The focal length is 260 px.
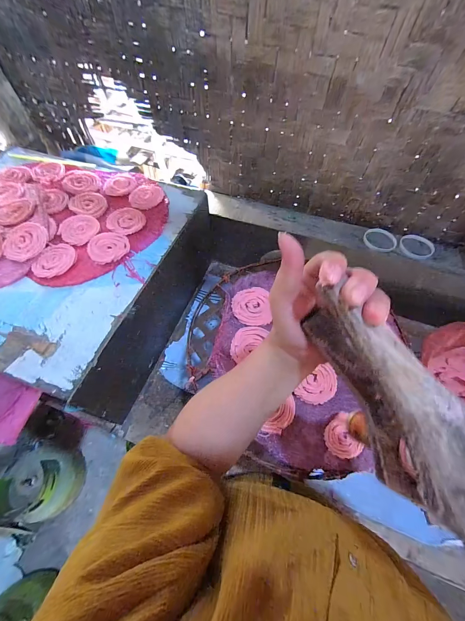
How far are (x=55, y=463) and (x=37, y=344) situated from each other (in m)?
0.936

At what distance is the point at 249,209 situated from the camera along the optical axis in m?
0.815

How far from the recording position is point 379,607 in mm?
217

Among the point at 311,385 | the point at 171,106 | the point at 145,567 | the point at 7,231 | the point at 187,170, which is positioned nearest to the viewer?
the point at 145,567

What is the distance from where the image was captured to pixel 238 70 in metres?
0.567

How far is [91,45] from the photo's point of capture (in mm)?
649

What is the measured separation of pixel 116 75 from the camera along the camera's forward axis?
69.4cm

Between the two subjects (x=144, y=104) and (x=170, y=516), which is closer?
(x=170, y=516)

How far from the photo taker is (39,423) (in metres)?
1.212

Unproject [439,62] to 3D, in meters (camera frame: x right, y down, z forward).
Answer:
(0.366, -0.438, 0.451)

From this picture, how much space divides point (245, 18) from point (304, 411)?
0.732 metres

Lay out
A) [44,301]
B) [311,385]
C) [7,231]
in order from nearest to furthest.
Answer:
[311,385] < [44,301] < [7,231]

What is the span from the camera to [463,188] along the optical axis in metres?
0.611

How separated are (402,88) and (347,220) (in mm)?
330

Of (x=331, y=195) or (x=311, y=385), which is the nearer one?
(x=311, y=385)

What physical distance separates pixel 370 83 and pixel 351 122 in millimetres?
73

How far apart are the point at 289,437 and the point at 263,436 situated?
3.9 cm

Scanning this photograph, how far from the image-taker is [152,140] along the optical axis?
0.907 metres

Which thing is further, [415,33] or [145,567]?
[415,33]

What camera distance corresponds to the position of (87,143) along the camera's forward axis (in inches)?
35.23

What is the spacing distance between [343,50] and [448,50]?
0.564 ft

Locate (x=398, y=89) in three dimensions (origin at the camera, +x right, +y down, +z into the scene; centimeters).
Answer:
(32.4, -43.0, 50.0)

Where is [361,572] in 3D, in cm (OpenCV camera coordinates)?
(12.1, 24.4, 23.9)
